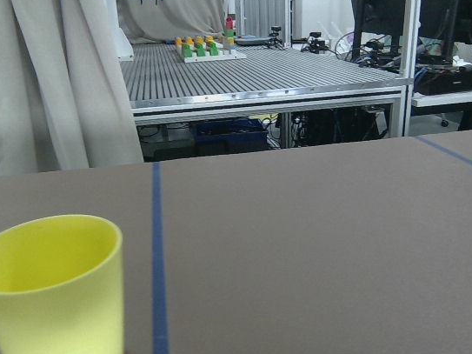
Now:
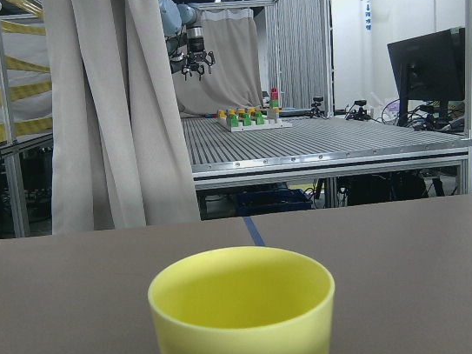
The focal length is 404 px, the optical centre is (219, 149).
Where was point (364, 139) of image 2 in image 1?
[309, 76]
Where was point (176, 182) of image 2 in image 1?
[116, 118]
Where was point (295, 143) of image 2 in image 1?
[244, 77]
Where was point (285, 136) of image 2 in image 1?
[236, 69]
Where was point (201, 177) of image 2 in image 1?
[143, 112]
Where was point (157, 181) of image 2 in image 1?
[96, 117]
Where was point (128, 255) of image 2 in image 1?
[33, 201]
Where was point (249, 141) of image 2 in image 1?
[199, 73]
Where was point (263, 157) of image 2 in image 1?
[204, 94]
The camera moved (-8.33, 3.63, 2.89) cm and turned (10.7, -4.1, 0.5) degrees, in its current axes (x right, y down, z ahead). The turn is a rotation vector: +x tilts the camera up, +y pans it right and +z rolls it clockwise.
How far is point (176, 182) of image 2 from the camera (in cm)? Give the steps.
Same point in image 1: (116, 118)
Lens distortion: small
Without the rotation = (116, 118) rotated by (-10.7, 4.1, -0.5) degrees = (146, 194)
Shift in x = 146 - 176 = -30 px
Pixels from centre = 146 - 219 = -73 px
Depth = (focal length × move right - pixels from centre × move ahead) / shift = (404 × (-8.33) - (-73) × 2.89) / (-30) = (-3365.32 - (-210.97)) / (-30) = -3154.35 / (-30) = 105.1 cm
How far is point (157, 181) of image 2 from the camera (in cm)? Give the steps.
Same point in image 1: (96, 117)
Lens distortion: small
Without the rotation = (96, 117) rotated by (-10.7, 4.1, -0.5) degrees = (127, 194)
Shift in x = 127 - 157 = -30 px
Pixels from centre = 127 - 219 = -92 px
Depth = (focal length × move right - pixels from centre × move ahead) / shift = (404 × (-8.33) - (-92) × 2.89) / (-30) = (-3365.32 - (-265.88)) / (-30) = -3099.44 / (-30) = 103.3 cm
